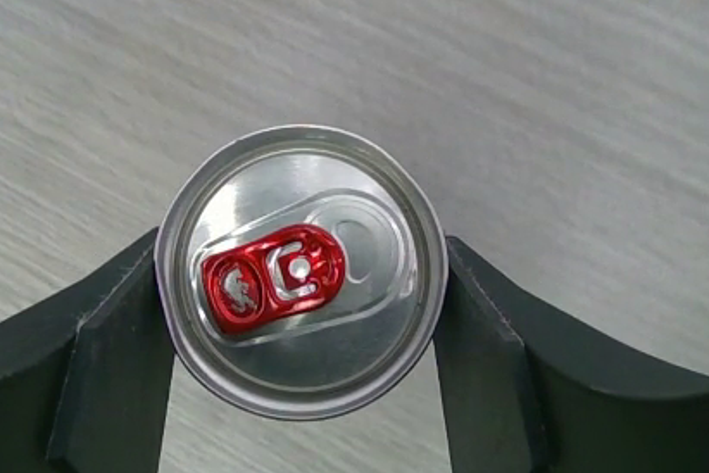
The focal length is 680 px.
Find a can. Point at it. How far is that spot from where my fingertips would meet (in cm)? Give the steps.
Where the fingertips would meet: pixel (307, 253), depth ≈ 14.9 cm
Can: pixel (304, 251), depth ≈ 11.5 cm
Forward = object depth − fingertip depth = 11.5 − 14.9 = -3.4 cm
Right of the fingertips ≈ 0.0 cm
Down from the fingertips ≈ -0.4 cm
Total distance = √(forward² + right² + down²) = √((-3.4)² + 0.0² + (-0.4)²) = 3.4 cm
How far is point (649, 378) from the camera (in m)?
0.073
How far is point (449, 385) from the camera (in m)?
0.126
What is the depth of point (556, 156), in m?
0.255
